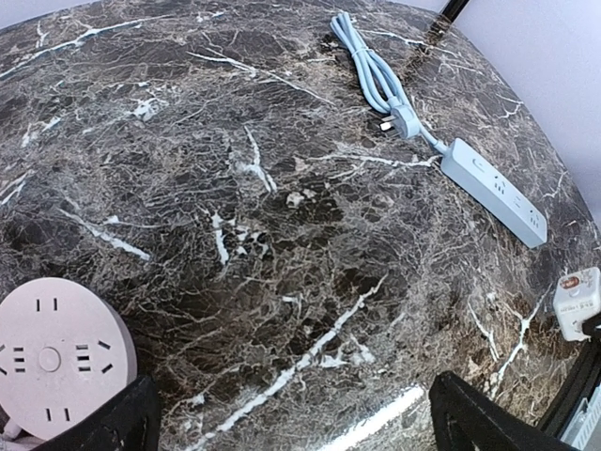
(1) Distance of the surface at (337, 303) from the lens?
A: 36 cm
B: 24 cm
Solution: B
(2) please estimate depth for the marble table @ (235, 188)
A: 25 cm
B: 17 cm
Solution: A
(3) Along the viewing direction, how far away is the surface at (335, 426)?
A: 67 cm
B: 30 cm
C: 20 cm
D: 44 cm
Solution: C
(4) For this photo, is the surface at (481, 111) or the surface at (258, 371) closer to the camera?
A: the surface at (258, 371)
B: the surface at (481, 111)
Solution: A
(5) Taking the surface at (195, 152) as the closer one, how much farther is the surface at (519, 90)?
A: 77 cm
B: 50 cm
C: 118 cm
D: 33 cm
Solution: D
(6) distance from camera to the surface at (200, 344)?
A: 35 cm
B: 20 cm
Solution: B
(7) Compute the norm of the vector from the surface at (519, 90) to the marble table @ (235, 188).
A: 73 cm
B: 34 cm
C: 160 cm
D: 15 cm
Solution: A
